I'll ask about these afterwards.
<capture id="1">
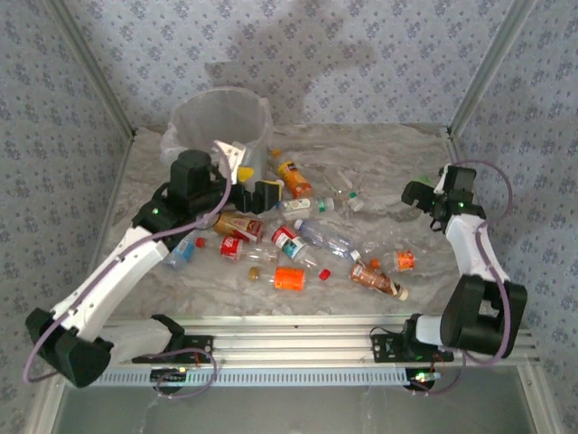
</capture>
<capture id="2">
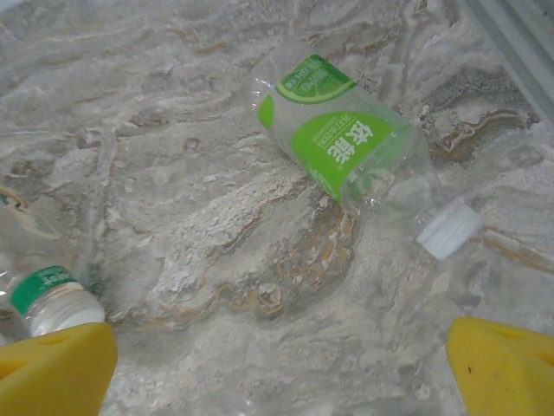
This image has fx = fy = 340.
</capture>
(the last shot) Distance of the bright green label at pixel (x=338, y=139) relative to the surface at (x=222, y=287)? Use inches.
5.1

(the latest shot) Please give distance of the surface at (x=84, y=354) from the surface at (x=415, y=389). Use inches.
7.4

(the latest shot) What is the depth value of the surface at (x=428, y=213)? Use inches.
7.3

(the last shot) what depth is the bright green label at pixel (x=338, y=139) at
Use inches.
7.3

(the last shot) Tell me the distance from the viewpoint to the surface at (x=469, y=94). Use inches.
9.2

